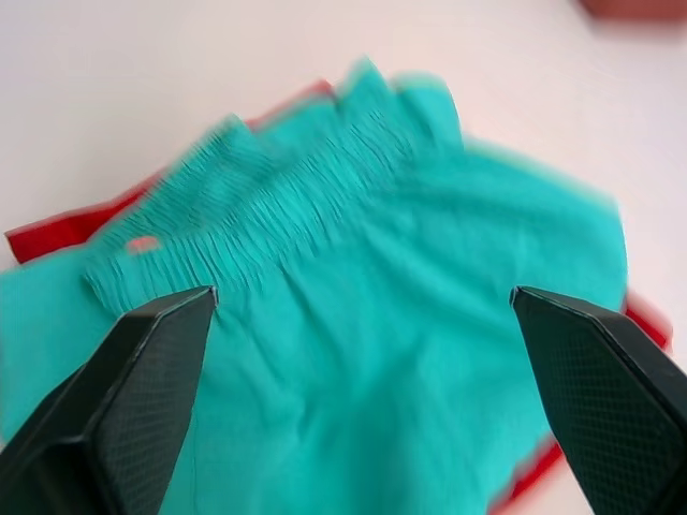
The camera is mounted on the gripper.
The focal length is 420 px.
Ranking the point at (x=670, y=451) and the point at (x=312, y=432) by distance from the camera, which comes out farther? Answer in a sentence. Answer: The point at (x=312, y=432) is deeper.
what is distance of the point at (x=379, y=212) to the camera
Tell me briefly. Answer: Depth: 6.8 inches.
Estimate, in the real 3D scene, the distance from the point at (x=312, y=432) to the point at (x=305, y=387). Answer in a sentence. Answer: I get 0.6 inches.
What distance separates the point at (x=670, y=451) from the point at (x=158, y=381)? Tell me briefly. Answer: 3.0 inches or so.
For the log: distance between the point at (x=421, y=405) and the point at (x=379, y=212)? Tell me briefly. Answer: 3.0 inches
How far off is the point at (x=421, y=405) from whoever took this picture? Tell me briefly. Answer: 5.6 inches from the camera.
depth from camera for the point at (x=305, y=387)
Tell me briefly. Answer: Close to 5.9 inches.
Find out if the point at (x=607, y=467) is farther than 2 inches from the camera Answer: Yep.
